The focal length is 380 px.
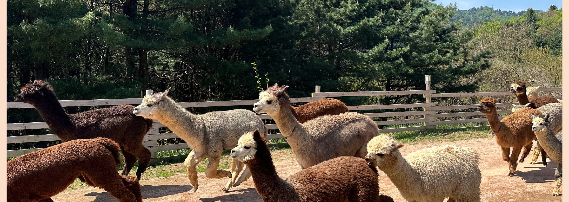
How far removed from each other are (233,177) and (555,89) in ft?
51.4

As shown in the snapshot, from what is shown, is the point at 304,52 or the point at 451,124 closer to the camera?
the point at 451,124

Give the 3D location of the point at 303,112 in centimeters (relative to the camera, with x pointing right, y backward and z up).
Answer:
(41, -818, -24)

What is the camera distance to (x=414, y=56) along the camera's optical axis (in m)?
19.2

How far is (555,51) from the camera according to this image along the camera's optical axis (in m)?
32.0

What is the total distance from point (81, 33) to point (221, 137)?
7.09 m

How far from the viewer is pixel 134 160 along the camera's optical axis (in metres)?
6.79

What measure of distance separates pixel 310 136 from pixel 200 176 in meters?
3.40

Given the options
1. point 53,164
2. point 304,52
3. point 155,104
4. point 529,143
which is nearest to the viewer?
point 53,164

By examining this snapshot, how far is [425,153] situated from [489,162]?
466 centimetres

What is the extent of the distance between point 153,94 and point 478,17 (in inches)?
2365

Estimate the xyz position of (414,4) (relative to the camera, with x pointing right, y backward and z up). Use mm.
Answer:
(7486, -21703, 5549)

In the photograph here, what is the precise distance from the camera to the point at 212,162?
6156mm

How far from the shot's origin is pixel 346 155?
544 centimetres

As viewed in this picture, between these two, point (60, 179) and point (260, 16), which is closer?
point (60, 179)

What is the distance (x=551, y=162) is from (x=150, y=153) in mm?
8713

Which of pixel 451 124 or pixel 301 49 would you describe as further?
pixel 301 49

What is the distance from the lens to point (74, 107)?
12031mm

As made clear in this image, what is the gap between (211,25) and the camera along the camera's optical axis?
1675 cm

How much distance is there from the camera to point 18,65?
40.3ft

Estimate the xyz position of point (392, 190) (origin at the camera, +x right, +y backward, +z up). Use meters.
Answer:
(1.76, -6.14, -1.46)

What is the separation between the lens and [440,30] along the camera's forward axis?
66.3 feet

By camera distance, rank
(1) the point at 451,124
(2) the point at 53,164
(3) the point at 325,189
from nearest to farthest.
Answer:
(3) the point at 325,189
(2) the point at 53,164
(1) the point at 451,124
